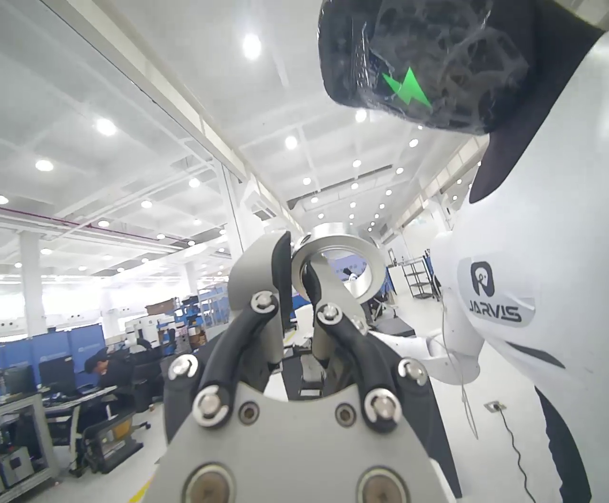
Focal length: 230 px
<question>Determine the additional camera distance of point (402,134) over point (468,79). Use metres.</question>
<answer>5.24 m.</answer>
<question>Determine the additional camera distance of point (374,157) over point (132,26). Use metres.</question>
<answer>3.77 m.</answer>
<question>Determine the additional camera distance of point (108,85) over point (516,266). Use metres.</question>
<answer>2.60 m.</answer>
<question>Give an estimate of the distance between point (108,85) and point (374,157). Use metres.</question>
<answer>5.69 m.</answer>
